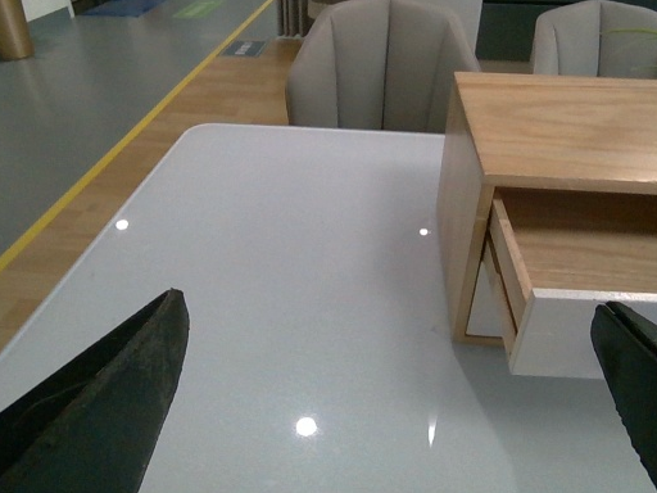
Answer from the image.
how far left-right is the drawer at (612,275) relative to the hand
(a) right by 222 mm
(b) left by 222 mm
a
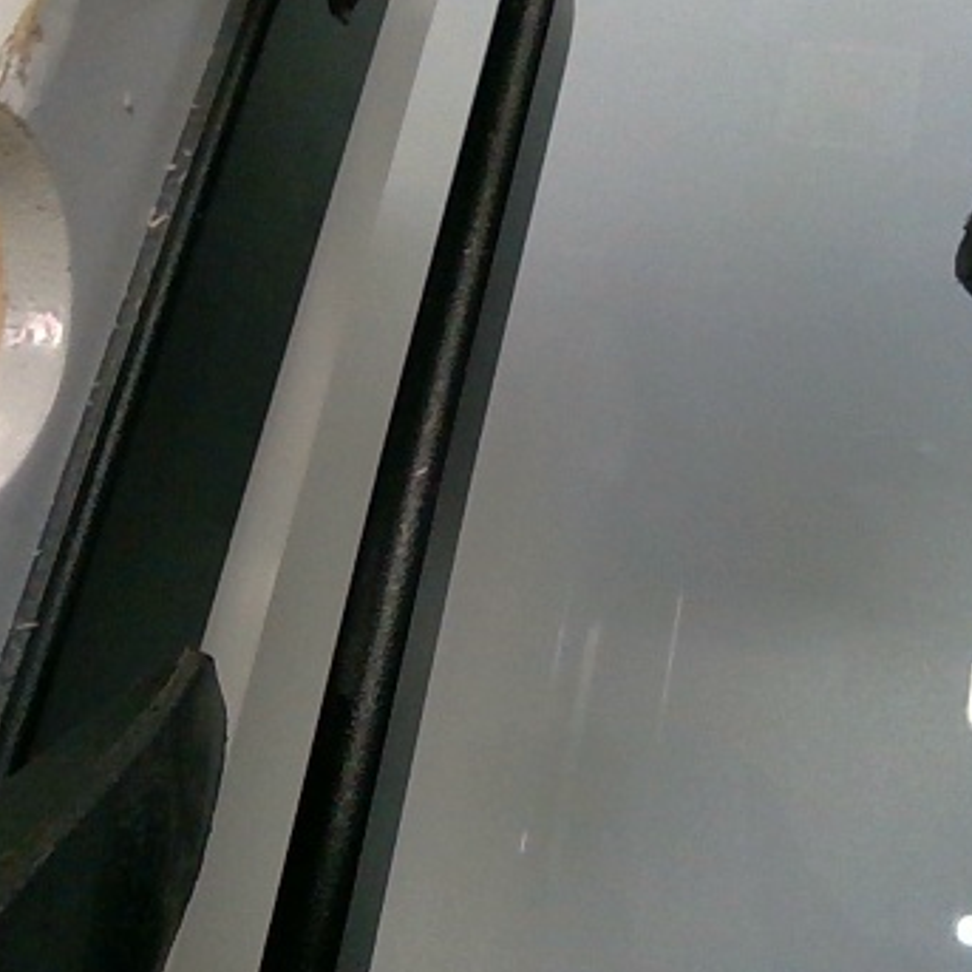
how far left-right is the handle at (417,534) relative to the hand
(a) right by 22 mm
(b) left by 22 mm
b
